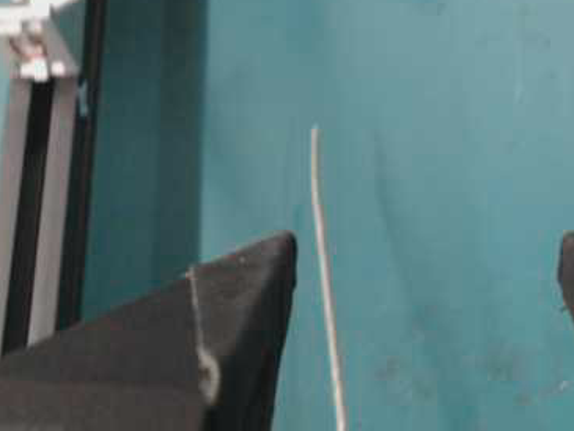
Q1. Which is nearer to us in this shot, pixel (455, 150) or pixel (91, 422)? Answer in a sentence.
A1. That would be pixel (91, 422).

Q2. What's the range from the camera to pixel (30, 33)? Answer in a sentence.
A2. It's about 0.261 m away.

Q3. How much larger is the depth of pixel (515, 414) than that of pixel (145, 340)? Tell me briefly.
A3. Approximately 0.171 m.

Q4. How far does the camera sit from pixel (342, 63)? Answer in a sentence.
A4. I'd estimate 0.317 m.

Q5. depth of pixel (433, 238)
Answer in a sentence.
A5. The depth is 0.289 m.

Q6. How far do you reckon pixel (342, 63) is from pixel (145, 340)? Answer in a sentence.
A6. It comes to 0.232 m.

